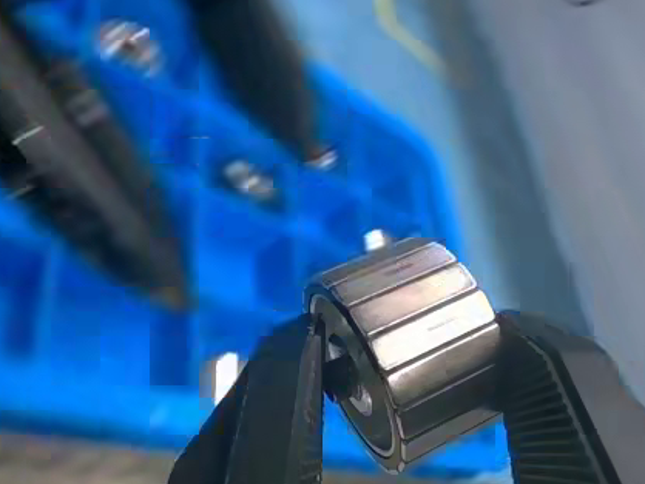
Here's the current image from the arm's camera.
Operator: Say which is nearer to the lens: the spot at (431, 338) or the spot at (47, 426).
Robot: the spot at (431, 338)
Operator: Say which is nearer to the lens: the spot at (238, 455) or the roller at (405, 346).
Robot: the spot at (238, 455)
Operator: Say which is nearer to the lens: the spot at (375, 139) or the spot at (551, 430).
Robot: the spot at (551, 430)
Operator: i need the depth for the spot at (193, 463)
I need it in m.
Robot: 0.068 meters
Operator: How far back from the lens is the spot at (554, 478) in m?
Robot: 0.072 meters
